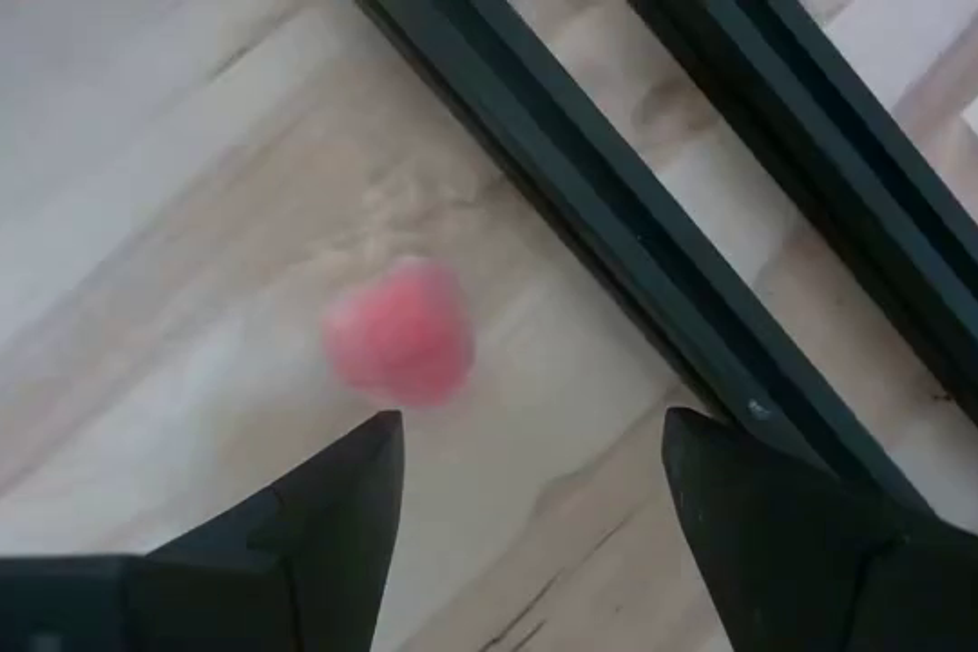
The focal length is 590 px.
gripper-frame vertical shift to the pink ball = 0.5 cm up
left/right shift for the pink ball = 3.1 cm left
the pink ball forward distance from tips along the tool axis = 4.0 cm
